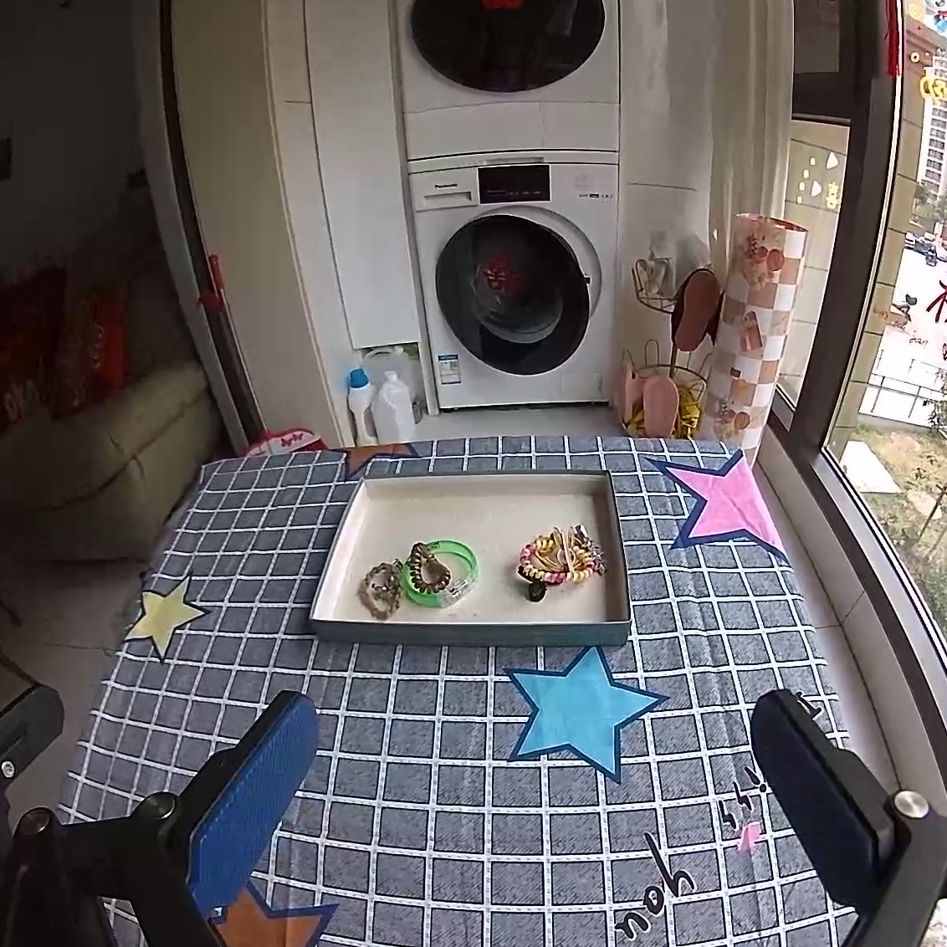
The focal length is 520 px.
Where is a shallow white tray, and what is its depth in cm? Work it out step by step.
Pixel: (493, 512)
Edge pixels: (328, 558), (623, 558)
Size in the image = 623 - 328 = 295 px
True size: about 30.4 cm
Depth = focal length * true size / size in the image = 520 * 30.4 / 295 = 53.6 cm
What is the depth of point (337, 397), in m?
1.410
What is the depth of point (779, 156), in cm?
90.2
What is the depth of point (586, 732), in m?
0.396
